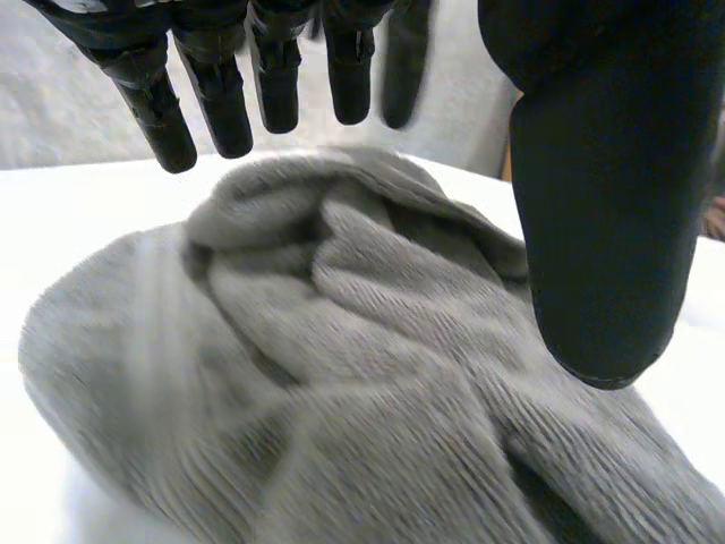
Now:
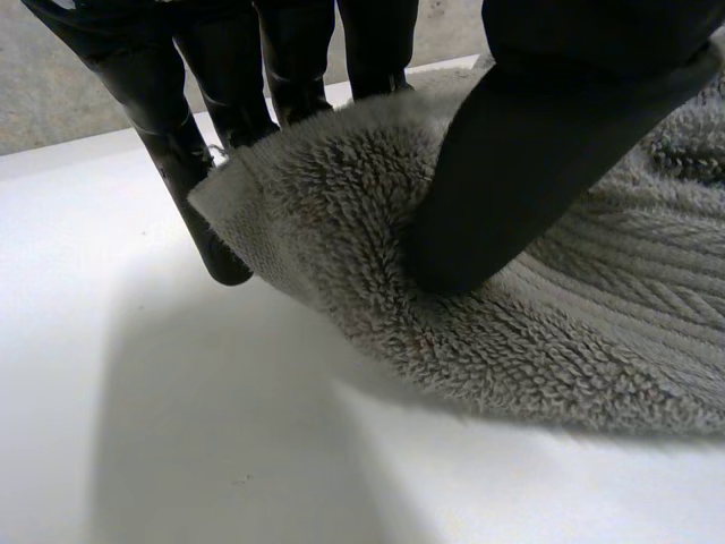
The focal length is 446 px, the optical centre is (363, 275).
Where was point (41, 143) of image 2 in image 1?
out of view
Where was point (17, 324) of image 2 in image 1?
out of view
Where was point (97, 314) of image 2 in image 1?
out of view
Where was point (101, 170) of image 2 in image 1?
out of view
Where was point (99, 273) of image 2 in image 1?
out of view
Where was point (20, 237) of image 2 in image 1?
out of view
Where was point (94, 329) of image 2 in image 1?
out of view
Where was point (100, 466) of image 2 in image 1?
out of view
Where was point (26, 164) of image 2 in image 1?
out of view
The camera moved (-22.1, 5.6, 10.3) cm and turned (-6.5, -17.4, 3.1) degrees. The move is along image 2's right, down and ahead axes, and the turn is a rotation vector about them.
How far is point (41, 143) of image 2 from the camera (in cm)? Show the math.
In image 1: out of view, so can't triangulate
Estimated depth ~ 50.0 cm
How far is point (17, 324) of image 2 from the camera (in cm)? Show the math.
In image 1: out of view, so can't triangulate
Estimated depth ~ 24.6 cm
